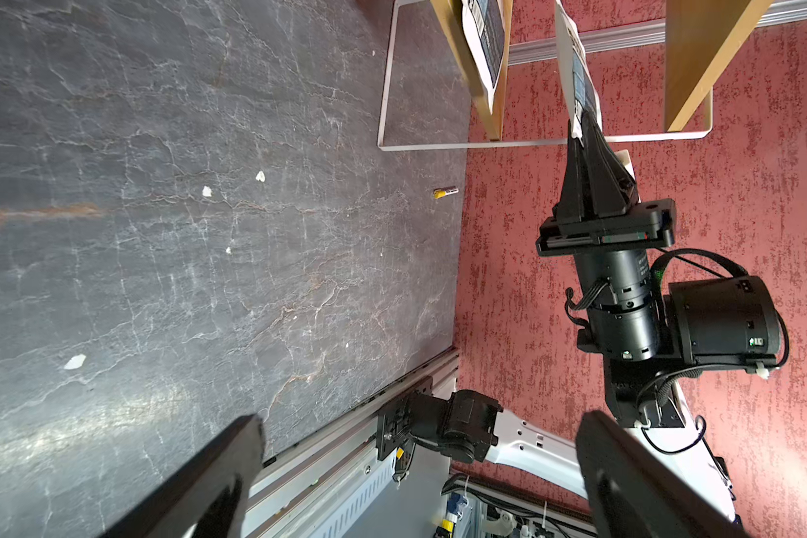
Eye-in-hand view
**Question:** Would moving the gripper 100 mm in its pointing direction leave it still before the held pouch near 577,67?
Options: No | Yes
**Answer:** Yes

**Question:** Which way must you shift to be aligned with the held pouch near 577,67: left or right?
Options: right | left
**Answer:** right

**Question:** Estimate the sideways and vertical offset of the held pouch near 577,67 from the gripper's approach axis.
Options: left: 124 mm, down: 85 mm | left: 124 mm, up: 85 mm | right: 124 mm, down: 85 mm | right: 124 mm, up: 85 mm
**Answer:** right: 124 mm, up: 85 mm

